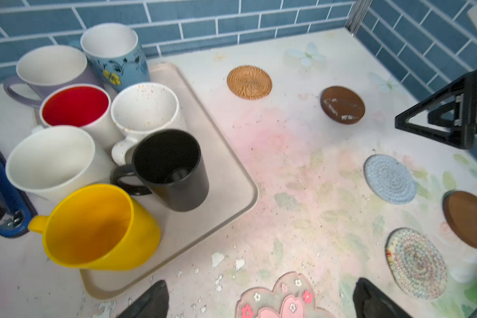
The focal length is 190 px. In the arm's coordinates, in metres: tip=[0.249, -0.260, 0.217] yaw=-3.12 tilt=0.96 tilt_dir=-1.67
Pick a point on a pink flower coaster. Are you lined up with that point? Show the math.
Pink flower coaster: at (286, 313)
Spot straight below the gripper: (234, 286)
Offset right in the image ≈ 0.075 m
Offset up in the image ≈ -0.034 m
Image right, in the arm's axes = (cos(yaw), sin(yaw)) = (cos(-3.12), sin(-3.12)) = (-1.000, -0.022)
Image up, in the arm's axes = (-sin(yaw), cos(yaw)) = (0.022, -1.000)
Move = offset right · image right + offset up · image up = 0.075 · (-1.000, -0.022) + (-0.034) · (0.022, -1.000) = (-0.076, 0.032) m
New position = tip + move = (0.249, -0.260) + (-0.076, 0.032) = (0.173, -0.228) m
Length of the move = √((-0.076)² + 0.032²) = 0.082 m
Lined up (within 0.02 m)? 0.082 ≥ 0.02, so no
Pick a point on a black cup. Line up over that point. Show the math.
Black cup: at (172, 169)
Spot straight below the gripper: (234, 286)
Offset right in the image ≈ -0.115 m
Offset up in the image ≈ 0.165 m
Image right, in the arm's axes = (cos(yaw), sin(yaw)) = (cos(-3.12), sin(-3.12)) = (-1.000, -0.022)
Image up, in the arm's axes = (-sin(yaw), cos(yaw)) = (0.022, -1.000)
Move = offset right · image right + offset up · image up = -0.115 · (-1.000, -0.022) + 0.165 · (0.022, -1.000) = (0.119, -0.162) m
New position = tip + move = (0.249, -0.260) + (0.119, -0.162) = (0.368, -0.422) m
Length of the move = √(0.119² + (-0.162)²) = 0.201 m
Lined up before the move (within 0.02 m)? 0.201 ≥ 0.02, so no
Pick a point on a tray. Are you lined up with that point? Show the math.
Tray: at (231, 174)
Spot straight below the gripper: (234, 286)
Offset right in the image ≈ -0.016 m
Offset up in the image ≈ 0.167 m
Image right, in the arm's axes = (cos(yaw), sin(yaw)) = (cos(-3.12), sin(-3.12)) = (-1.000, -0.022)
Image up, in the arm's axes = (-sin(yaw), cos(yaw)) = (0.022, -1.000)
Move = offset right · image right + offset up · image up = -0.016 · (-1.000, -0.022) + 0.167 · (0.022, -1.000) = (0.020, -0.167) m
New position = tip + move = (0.249, -0.260) + (0.020, -0.167) = (0.269, -0.427) m
Length of the move = √(0.020² + (-0.167)²) = 0.168 m
Lined up (within 0.02 m)? 0.168 ≥ 0.02, so no
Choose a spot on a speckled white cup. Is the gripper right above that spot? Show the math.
Speckled white cup: at (144, 108)
Spot straight below the gripper: (234, 286)
Offset right in the image ≈ -0.164 m
Offset up in the image ≈ 0.245 m
Image right, in the arm's axes = (cos(yaw), sin(yaw)) = (cos(-3.12), sin(-3.12)) = (-1.000, -0.022)
Image up, in the arm's axes = (-sin(yaw), cos(yaw)) = (0.022, -1.000)
Move = offset right · image right + offset up · image up = -0.164 · (-1.000, -0.022) + 0.245 · (0.022, -1.000) = (0.169, -0.241) m
New position = tip + move = (0.249, -0.260) + (0.169, -0.241) = (0.418, -0.501) m
Length of the move = √(0.169² + (-0.241)²) = 0.294 m
Lined up (within 0.02 m)? 0.294 ≥ 0.02, so no
